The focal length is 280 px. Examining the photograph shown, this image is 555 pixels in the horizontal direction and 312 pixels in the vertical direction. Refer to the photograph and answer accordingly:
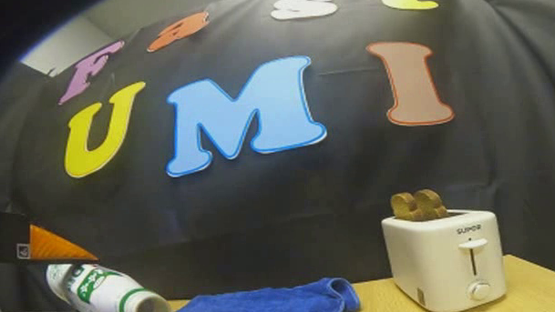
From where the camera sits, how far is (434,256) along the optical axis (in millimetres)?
258

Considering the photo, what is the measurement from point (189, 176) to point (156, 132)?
172 millimetres

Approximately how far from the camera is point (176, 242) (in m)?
0.560

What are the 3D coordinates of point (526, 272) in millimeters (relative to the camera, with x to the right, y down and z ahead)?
(395, 184, 266)

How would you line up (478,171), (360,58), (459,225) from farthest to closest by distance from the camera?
(360,58) > (478,171) > (459,225)

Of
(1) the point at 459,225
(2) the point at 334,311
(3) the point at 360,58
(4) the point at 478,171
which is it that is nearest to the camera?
(1) the point at 459,225

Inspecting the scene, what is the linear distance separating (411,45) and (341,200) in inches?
16.99

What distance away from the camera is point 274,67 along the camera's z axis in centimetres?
56.6

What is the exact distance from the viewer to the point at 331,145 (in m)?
0.510

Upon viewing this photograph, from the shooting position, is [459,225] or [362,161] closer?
[459,225]

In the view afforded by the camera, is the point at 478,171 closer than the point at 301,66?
Yes

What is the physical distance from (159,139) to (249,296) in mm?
442

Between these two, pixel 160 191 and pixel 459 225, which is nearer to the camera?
pixel 459 225

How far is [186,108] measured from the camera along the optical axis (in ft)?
1.946

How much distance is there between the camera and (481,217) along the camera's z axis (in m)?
0.249

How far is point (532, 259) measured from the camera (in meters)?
0.345

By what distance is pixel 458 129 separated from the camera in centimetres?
46.2

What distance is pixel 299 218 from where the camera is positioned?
50.3 centimetres

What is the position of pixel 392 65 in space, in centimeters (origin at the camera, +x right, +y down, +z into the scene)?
(21.1, -23.4, 51.6)

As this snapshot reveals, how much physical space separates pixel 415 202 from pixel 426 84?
31.0 cm

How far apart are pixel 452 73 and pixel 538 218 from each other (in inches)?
16.06

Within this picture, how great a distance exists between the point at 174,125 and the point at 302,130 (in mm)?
297

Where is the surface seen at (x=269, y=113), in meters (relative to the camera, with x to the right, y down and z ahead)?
(-0.021, -0.099, 0.546)
